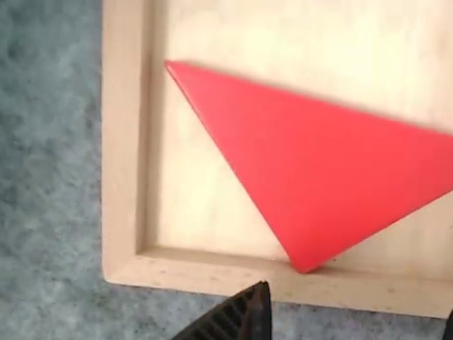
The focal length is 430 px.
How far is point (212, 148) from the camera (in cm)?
12.5
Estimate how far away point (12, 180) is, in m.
0.126
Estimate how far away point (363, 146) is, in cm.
12.1
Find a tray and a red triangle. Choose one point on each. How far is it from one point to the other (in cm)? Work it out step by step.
Tray: pixel (125, 143), depth ~ 11.8 cm
Red triangle: pixel (324, 181), depth ~ 12.3 cm
Offset across the image ~ 5.6 cm
Depth offset = 12.3 - 11.8 = 0.5 cm
Distance = sqrt(offset across the image**2 + depth offset**2) = sqrt(5.6**2 + 0.5**2) = 5.6 cm
